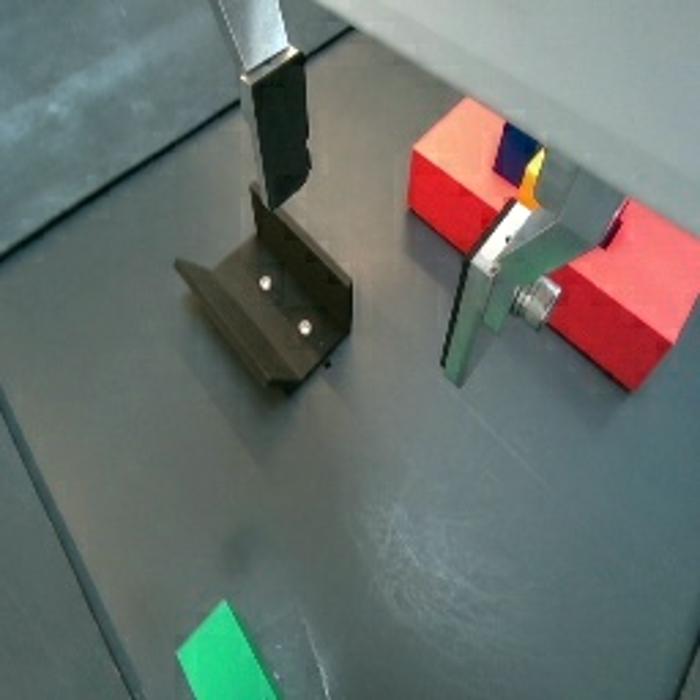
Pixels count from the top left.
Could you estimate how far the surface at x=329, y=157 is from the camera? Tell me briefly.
18.1 in from the camera.
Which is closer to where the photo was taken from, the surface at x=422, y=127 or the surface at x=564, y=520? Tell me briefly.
The surface at x=564, y=520.
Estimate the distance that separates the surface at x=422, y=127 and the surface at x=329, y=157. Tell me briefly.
Estimated: 4.4 in.
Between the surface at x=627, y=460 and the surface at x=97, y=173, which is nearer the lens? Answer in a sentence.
That's the surface at x=627, y=460.
